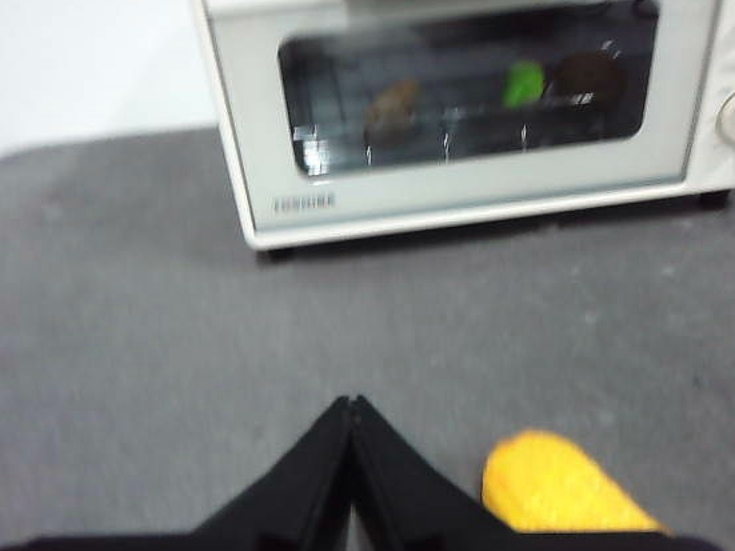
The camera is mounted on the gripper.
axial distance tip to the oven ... 28.7 cm
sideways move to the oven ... 2.4 cm to the right
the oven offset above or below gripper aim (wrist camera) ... 5.1 cm up
